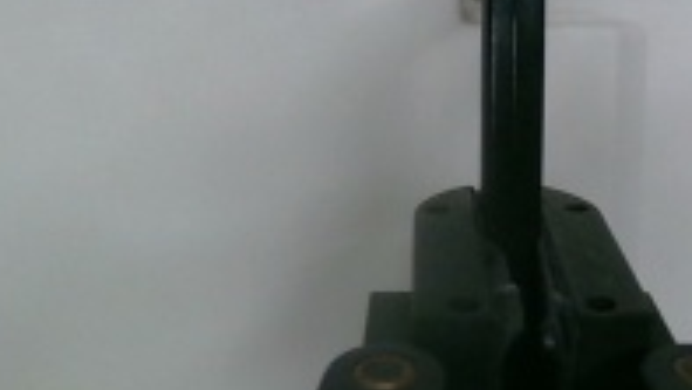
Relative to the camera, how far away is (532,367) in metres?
0.09

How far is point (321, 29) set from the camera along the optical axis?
0.14 meters

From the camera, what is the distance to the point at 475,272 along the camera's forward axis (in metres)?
0.09

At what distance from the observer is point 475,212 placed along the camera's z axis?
10.3 centimetres

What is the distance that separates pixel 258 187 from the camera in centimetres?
14.7

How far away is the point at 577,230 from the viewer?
0.09 metres
